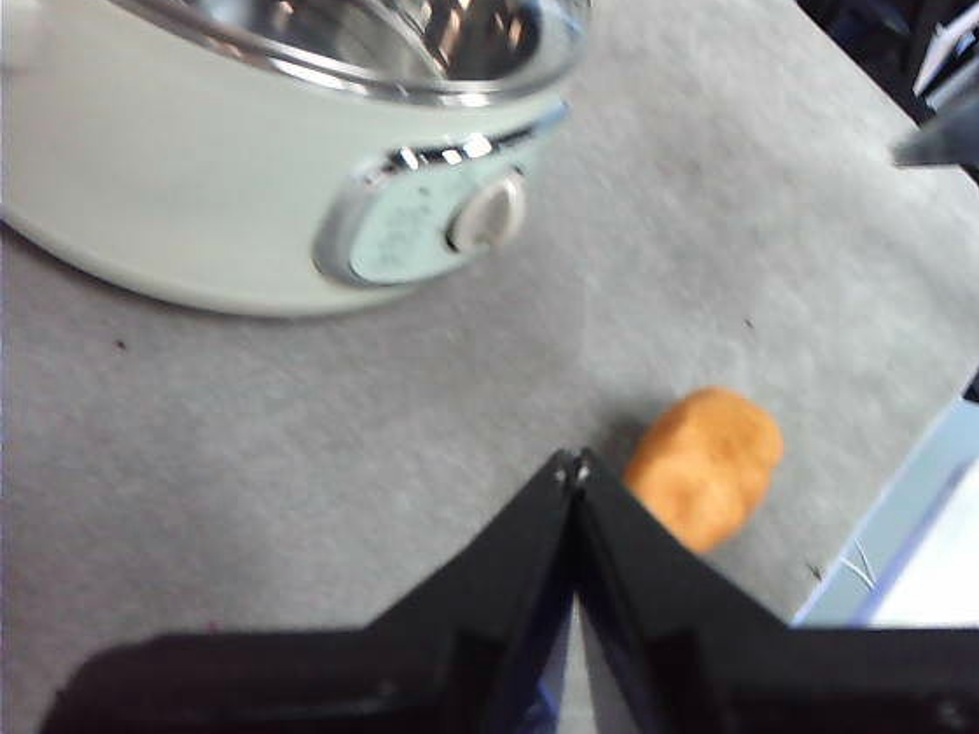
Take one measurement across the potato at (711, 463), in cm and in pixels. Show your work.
Physical size ≈ 5.8 cm
Edge pixels: (662, 414), (755, 507)
Size in pixels = √((755 − 662)² + (507 − 414)²) = 132 px
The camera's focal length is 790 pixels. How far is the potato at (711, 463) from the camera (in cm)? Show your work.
Depth = focal length × physical size ÷ size in pixels = 790 × 5.8 ÷ 132 = 34.7 cm
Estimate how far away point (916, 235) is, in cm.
72.4
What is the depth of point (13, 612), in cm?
23.4
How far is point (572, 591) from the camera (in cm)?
11.7
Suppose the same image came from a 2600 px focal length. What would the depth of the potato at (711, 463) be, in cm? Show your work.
Depth = focal length × physical size ÷ size in pixels = 2600 × 5.8 ÷ 132 = 114.2 cm
